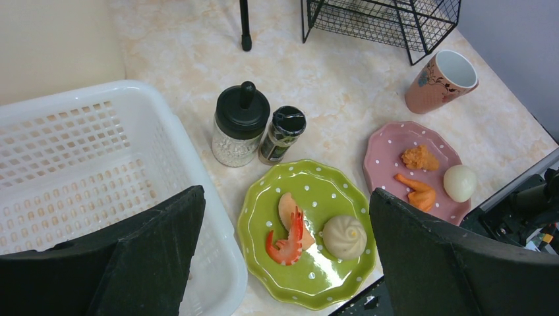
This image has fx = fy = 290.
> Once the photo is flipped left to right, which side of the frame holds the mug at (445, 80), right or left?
left
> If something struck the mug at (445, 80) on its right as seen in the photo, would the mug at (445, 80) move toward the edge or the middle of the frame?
the middle
